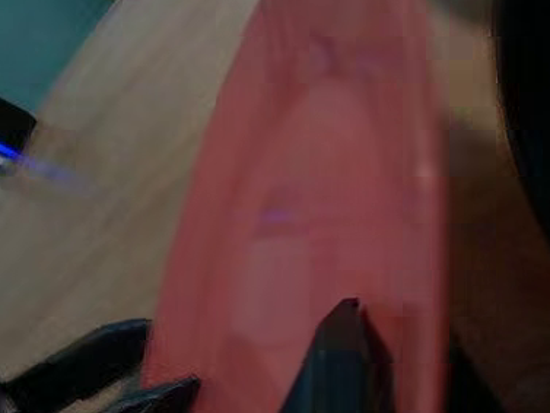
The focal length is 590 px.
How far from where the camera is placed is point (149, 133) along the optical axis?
0.37m

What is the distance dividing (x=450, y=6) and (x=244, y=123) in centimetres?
7.3

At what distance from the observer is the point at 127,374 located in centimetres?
27.4

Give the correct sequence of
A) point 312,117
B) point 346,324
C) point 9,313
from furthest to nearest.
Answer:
1. point 9,313
2. point 312,117
3. point 346,324

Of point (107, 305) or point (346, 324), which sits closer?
point (346, 324)

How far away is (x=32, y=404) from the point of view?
0.837 ft

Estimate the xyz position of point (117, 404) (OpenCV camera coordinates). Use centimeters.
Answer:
(-5.6, 7.1, 21.1)

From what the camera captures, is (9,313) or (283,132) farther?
(9,313)

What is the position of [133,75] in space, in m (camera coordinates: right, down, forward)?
(-0.106, -0.099, 0.462)

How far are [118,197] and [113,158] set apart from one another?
0.06 meters

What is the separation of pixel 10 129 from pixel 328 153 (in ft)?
2.38

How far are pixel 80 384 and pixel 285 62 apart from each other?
0.579 feet

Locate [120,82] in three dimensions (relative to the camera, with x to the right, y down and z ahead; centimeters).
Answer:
(-12.2, -9.8, 48.6)

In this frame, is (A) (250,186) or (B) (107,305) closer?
(A) (250,186)

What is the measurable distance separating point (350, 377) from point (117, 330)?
0.677ft

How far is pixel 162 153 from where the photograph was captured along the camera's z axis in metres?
0.33

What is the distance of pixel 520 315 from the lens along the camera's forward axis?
108 mm

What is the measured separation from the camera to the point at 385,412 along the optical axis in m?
0.07

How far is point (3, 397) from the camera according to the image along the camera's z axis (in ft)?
0.78

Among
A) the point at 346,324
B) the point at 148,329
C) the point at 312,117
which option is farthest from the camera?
the point at 148,329

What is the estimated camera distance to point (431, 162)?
0.06m

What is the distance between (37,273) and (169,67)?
179 millimetres

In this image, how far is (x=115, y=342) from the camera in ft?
0.86
